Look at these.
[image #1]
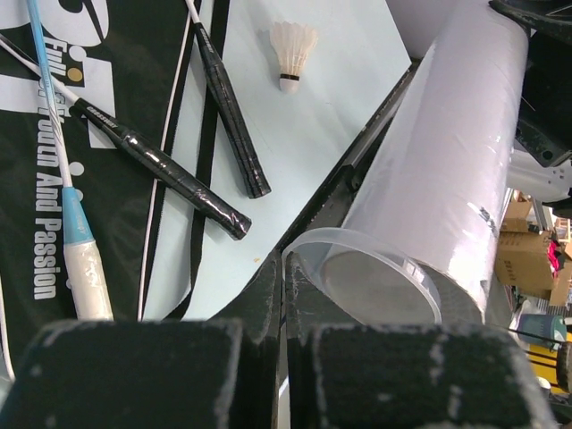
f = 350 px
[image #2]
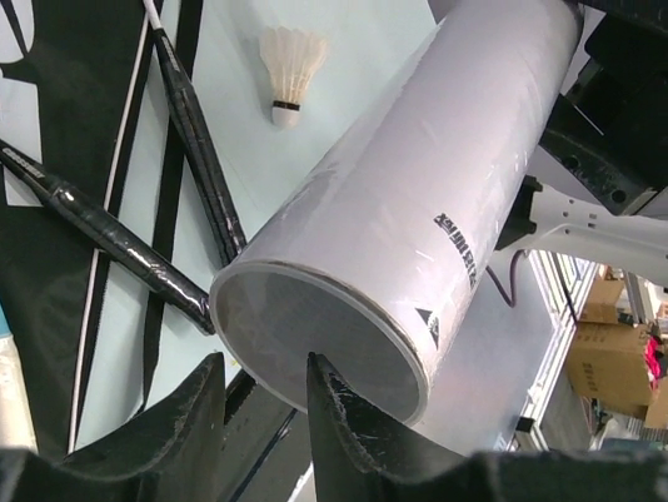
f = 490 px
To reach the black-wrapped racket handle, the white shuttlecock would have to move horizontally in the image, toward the left.
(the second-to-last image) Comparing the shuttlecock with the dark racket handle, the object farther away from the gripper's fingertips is the shuttlecock.
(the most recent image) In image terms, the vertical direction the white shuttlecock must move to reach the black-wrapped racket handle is down.
